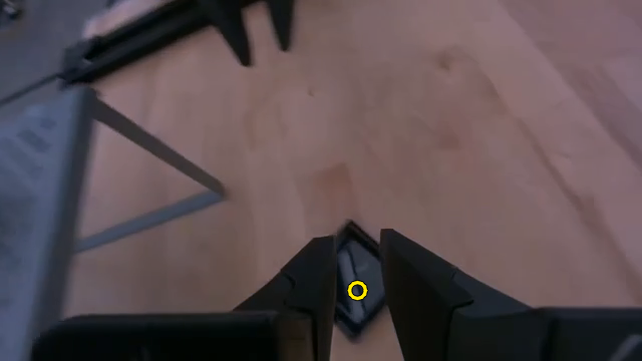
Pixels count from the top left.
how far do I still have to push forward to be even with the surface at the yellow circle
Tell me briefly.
About 9.5 cm.

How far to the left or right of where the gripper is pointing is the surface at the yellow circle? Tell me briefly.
That's 1.4 cm right.

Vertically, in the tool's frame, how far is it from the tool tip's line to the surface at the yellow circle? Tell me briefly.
It's 9.5 cm down.

